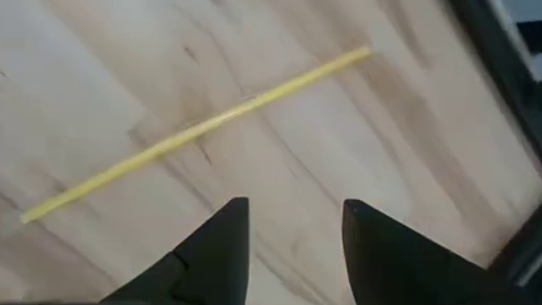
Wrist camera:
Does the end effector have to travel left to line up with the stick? yes
